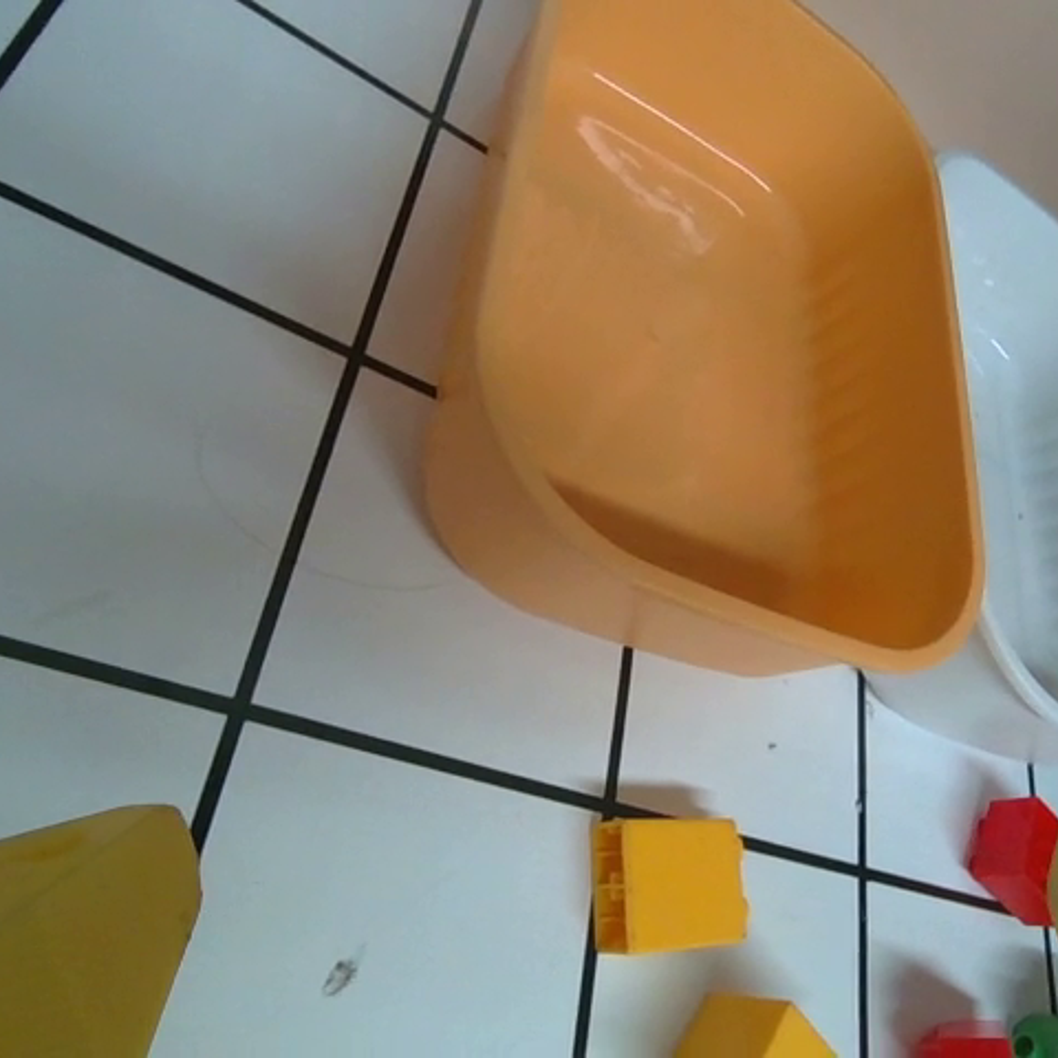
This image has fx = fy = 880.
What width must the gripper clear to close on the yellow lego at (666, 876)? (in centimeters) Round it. 4 cm.
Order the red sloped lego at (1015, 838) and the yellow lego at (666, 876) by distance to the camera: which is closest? The yellow lego.
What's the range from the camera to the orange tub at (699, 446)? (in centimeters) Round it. 30 cm.
